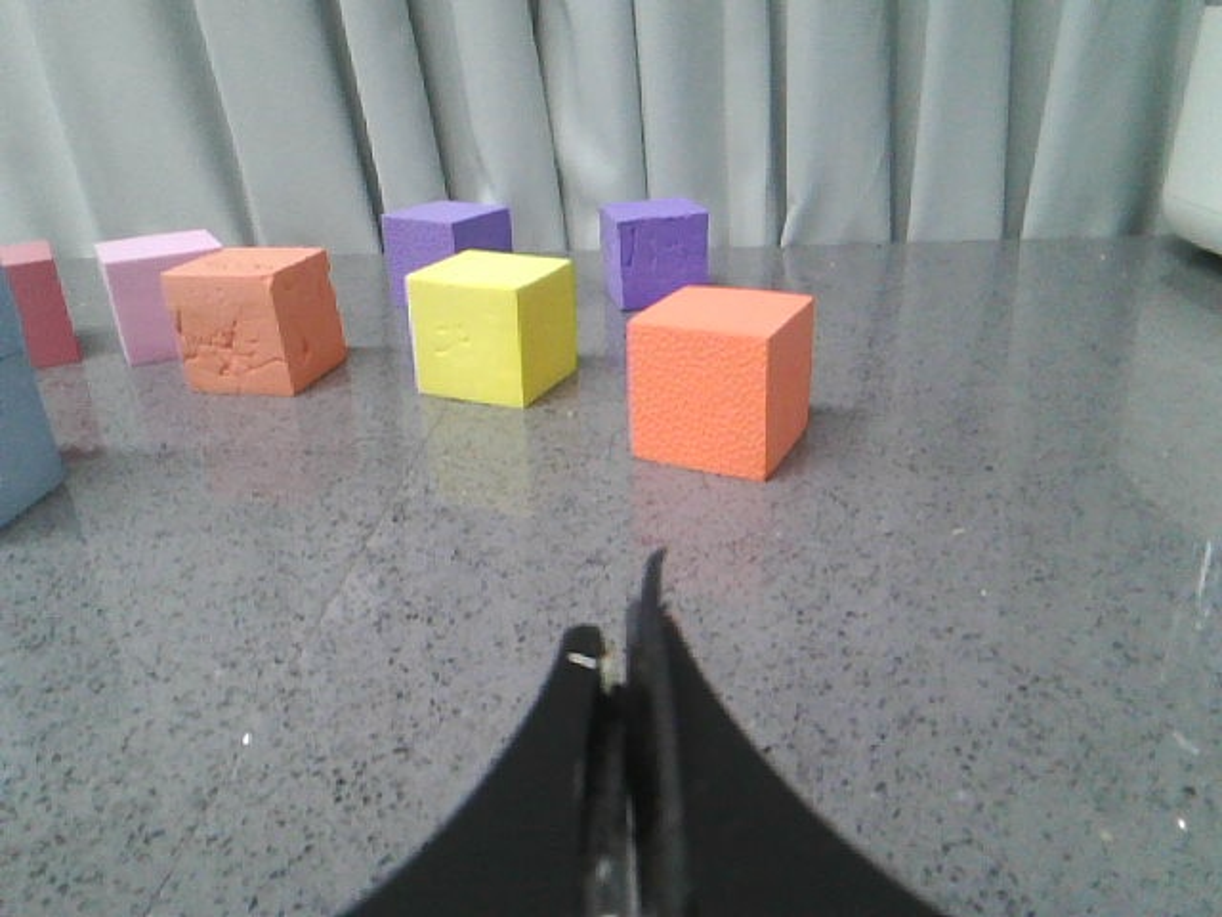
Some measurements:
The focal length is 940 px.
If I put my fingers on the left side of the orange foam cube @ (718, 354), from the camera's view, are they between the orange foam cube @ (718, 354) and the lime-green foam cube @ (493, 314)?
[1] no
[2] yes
2
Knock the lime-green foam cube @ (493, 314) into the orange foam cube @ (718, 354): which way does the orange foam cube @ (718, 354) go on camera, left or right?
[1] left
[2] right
2
